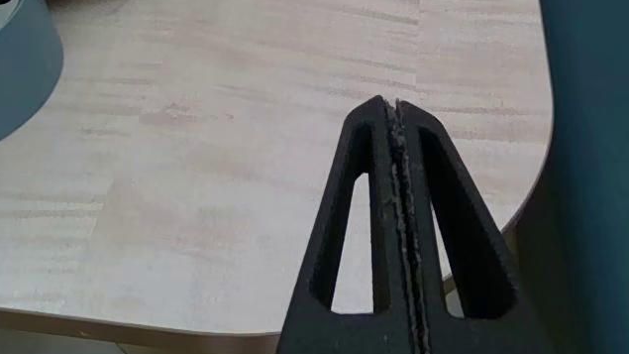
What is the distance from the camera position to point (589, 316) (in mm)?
568

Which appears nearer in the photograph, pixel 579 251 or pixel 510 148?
pixel 510 148

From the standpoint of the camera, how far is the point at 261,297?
0.253 m

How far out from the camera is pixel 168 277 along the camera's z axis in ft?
0.849

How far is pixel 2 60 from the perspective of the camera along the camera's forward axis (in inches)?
10.89

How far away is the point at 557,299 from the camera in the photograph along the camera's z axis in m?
0.616

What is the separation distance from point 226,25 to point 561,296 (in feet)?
1.430

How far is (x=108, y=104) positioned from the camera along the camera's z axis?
1.023 ft

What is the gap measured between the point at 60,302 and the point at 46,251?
2.5 centimetres

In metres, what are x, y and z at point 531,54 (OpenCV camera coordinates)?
(0.113, -0.064, 0.328)

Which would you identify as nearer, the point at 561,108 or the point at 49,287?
the point at 49,287

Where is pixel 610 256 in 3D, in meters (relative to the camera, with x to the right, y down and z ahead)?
(0.276, 0.074, 0.590)

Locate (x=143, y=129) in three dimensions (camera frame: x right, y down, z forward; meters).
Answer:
(-0.081, -0.023, 0.302)

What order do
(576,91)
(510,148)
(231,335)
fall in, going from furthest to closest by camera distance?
(576,91) > (510,148) > (231,335)

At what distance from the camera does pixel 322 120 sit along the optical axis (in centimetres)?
30.4

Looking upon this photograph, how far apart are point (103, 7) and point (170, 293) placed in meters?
0.182

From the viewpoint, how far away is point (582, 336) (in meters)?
0.566

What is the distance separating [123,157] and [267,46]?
0.314ft

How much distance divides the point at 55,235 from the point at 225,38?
0.439 feet

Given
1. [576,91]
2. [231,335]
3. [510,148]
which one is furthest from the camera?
[576,91]

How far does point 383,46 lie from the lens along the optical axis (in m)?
0.333

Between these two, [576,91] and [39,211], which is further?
[576,91]

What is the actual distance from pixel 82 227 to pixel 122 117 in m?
0.061
